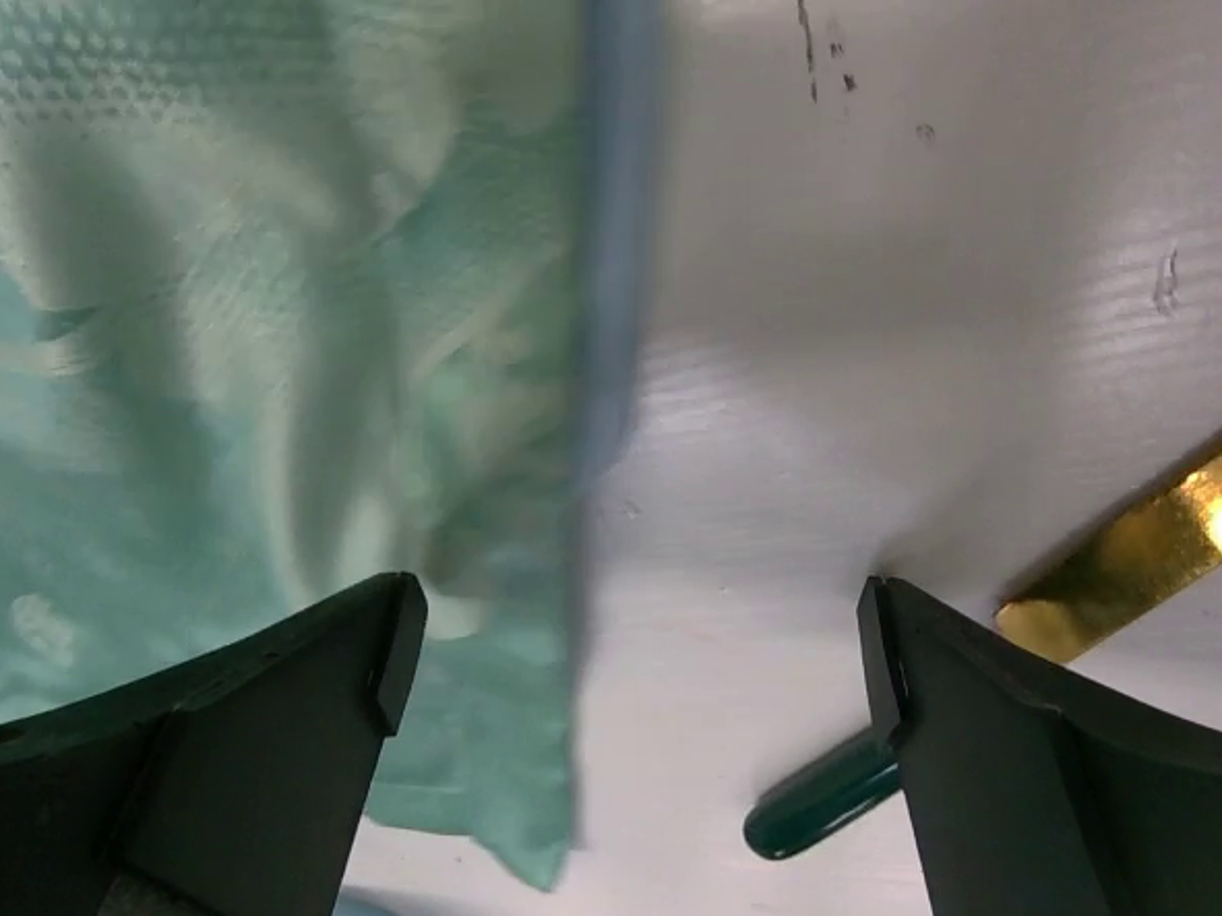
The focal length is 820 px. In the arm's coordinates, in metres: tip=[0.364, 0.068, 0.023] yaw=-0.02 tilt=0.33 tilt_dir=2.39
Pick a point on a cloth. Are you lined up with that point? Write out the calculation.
Cloth: at (259, 311)
Going straight down, the gripper lands at: (651, 561)
Error right in the picture ≈ -0.069 m
Error up in the picture ≈ 0.046 m
Picture right, in the arm's axes = (cos(yaw), sin(yaw)) = (cos(-0.02), sin(-0.02)) = (1.000, -0.020)
Picture up, in the arm's axes = (-sin(yaw), cos(yaw)) = (0.020, 1.000)
Move = error right * picture right + error up * picture up = -0.069 * (1.000, -0.020) + 0.046 * (0.020, 1.000) = (-0.068, 0.047) m
Target = tip + move = (0.364, 0.068) + (-0.068, 0.047) = (0.296, 0.115) m
Length of the move = sqrt((-0.068)^2 + 0.047^2) = 0.083 m
Lined up (within 0.02 m)? 0.083 >= 0.02, so no
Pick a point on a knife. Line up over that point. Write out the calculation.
Knife: at (828, 803)
Going straight down, the gripper lands at: (651, 561)
Error right in the picture ≈ 0.041 m
Error up in the picture ≈ -0.061 m
Picture right, in the arm's axes = (cos(yaw), sin(yaw)) = (cos(-0.02), sin(-0.02)) = (1.000, -0.020)
Picture up, in the arm's axes = (-sin(yaw), cos(yaw)) = (0.020, 1.000)
Move = error right * picture right + error up * picture up = 0.041 * (1.000, -0.020) + (-0.061) * (0.020, 1.000) = (0.040, -0.062) m
Target = tip + move = (0.364, 0.068) + (0.040, -0.062) = (0.404, 0.006) m
Length of the move = sqrt(0.040^2 + (-0.062)^2) = 0.074 m
Lined up already (within 0.02 m)? 0.074 >= 0.02, so no
